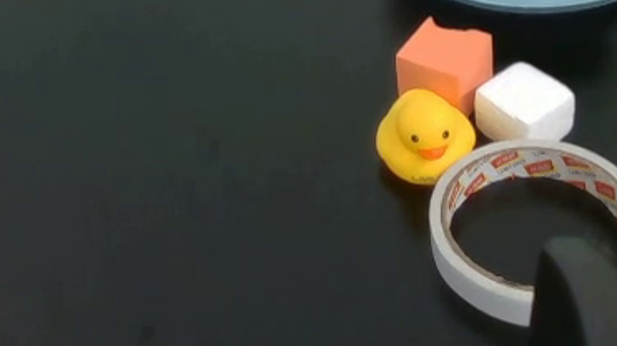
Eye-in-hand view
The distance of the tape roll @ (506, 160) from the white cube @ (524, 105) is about 1 inch.
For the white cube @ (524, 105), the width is 2 inches.
